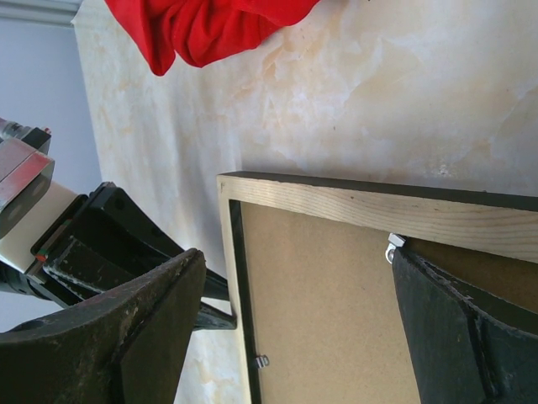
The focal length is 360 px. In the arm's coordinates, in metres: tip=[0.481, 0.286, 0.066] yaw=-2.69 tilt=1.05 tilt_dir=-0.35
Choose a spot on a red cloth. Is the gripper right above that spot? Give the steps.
Red cloth: at (205, 29)
Going straight down, the gripper lands at: (354, 240)
Error right in the image: about -0.081 m
Error up in the image: about 0.103 m
Image right, in the arm's axes = (cos(yaw), sin(yaw)) = (cos(-2.69), sin(-2.69)) = (-0.900, -0.436)
Image up, in the arm's axes = (-sin(yaw), cos(yaw)) = (0.436, -0.900)
Move = error right * image right + error up * image up = -0.081 * (-0.900, -0.436) + 0.103 * (0.436, -0.900) = (0.118, -0.057) m
Goal = tip + move = (0.481, 0.286) + (0.118, -0.057) = (0.599, 0.229) m
Distance to move = sqrt(0.118^2 + (-0.057)^2) = 0.131 m
Lined up (within 0.02 m)? 0.131 >= 0.02, so no
